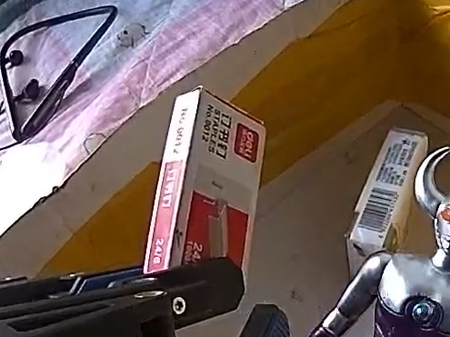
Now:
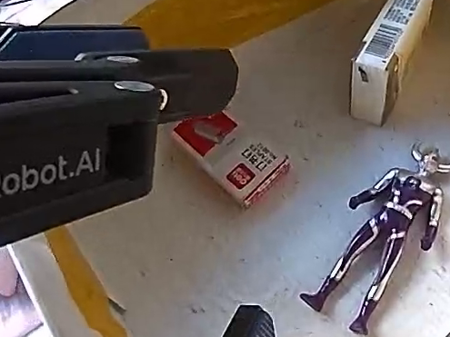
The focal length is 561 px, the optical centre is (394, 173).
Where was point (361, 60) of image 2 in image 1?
[355, 236]
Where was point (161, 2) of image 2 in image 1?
[129, 188]
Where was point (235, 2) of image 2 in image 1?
hidden
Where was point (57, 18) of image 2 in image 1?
[17, 230]
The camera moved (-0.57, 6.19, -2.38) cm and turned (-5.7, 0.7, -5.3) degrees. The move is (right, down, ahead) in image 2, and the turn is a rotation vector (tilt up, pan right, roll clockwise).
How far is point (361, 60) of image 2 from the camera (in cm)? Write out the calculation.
Match in image 1: (355, 236)
Lens distortion: small
Corrected for the turn = (355, 236) rotated by (5.7, -0.7, 5.3) degrees = (345, 176)
Parallax in y = 176 - 60 = 116 px
Pixels from centre = 176 - 173 = 3 px
Depth = (focal length × move down - pixels from centre × move ahead) / parallax = (561 × 6.19 - 3 × (-2.38)) / 116 = (3472.59 - (-7.14)) / 116 = 3479.73 / 116 = 30.0 cm
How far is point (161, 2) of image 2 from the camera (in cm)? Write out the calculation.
Match in image 1: (129, 188)
Lens distortion: too large to triangulate
Depth by eye ≈ 27.1 cm
